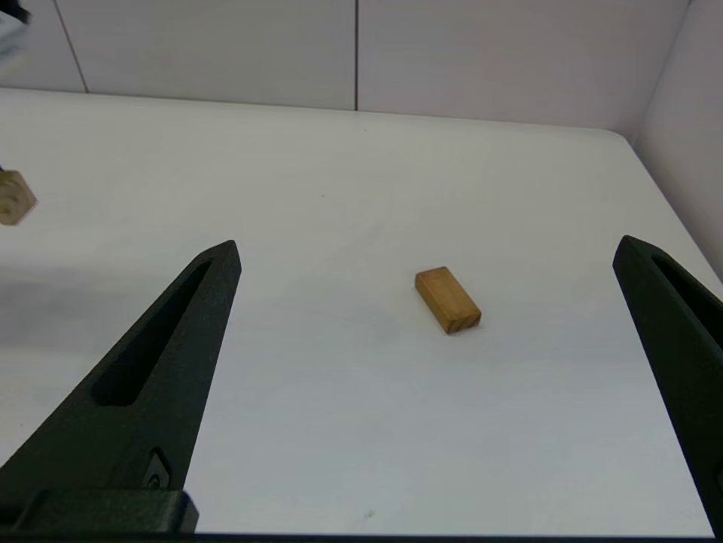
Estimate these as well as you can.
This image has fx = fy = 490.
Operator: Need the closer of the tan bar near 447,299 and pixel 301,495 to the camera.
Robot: Pixel 301,495
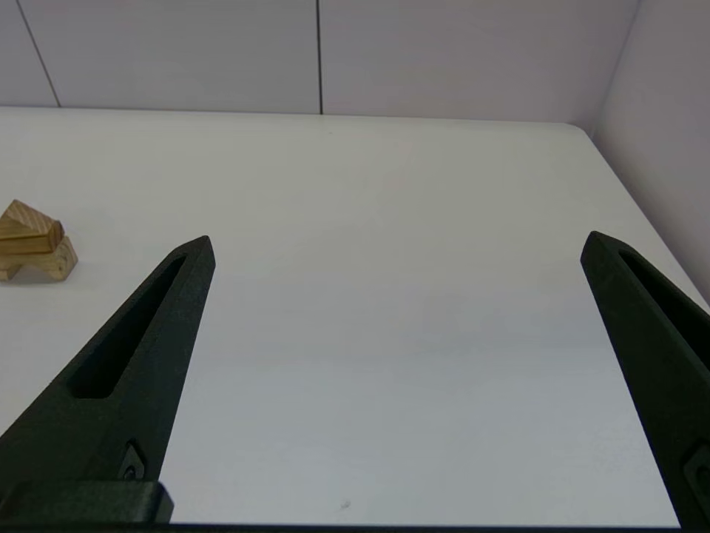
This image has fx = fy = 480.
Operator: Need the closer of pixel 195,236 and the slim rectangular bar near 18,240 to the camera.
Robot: The slim rectangular bar near 18,240
